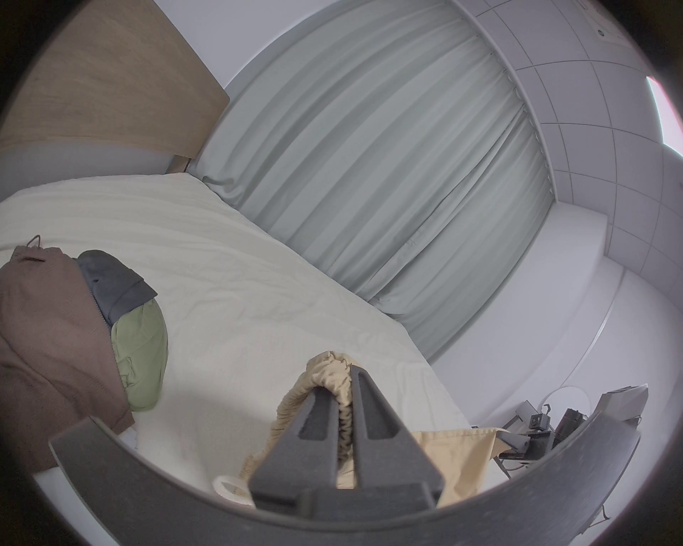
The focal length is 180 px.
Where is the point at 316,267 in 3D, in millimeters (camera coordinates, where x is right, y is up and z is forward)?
(-170, 38, 1235)

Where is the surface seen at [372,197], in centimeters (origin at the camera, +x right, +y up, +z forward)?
(19.5, 48.0, 110.6)

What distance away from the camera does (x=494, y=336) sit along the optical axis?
4.926 feet

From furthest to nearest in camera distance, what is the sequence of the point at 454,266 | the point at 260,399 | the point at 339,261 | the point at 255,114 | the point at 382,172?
the point at 454,266
the point at 339,261
the point at 382,172
the point at 255,114
the point at 260,399

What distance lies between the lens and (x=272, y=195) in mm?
996

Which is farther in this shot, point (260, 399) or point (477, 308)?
point (477, 308)

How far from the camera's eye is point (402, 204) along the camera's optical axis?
1164 millimetres

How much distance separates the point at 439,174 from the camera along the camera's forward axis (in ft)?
3.582

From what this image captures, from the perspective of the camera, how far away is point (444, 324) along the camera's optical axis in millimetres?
1683

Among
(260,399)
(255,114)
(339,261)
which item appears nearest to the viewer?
(260,399)

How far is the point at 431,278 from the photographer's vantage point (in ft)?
4.631

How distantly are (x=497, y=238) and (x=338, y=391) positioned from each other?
6.642 feet

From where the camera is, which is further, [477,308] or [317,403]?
[477,308]

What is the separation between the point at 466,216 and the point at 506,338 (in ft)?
4.270

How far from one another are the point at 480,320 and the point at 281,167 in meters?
2.293

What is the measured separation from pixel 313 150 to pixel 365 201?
0.432 m

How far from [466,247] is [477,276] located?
1.266ft

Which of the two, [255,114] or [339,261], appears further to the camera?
[339,261]

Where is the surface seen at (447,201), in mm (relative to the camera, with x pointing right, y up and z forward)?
(760, 518, 1161)

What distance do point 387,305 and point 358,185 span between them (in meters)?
0.924

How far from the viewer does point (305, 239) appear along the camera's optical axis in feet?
3.733

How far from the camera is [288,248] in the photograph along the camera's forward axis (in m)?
1.070

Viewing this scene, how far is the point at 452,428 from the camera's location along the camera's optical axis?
575mm
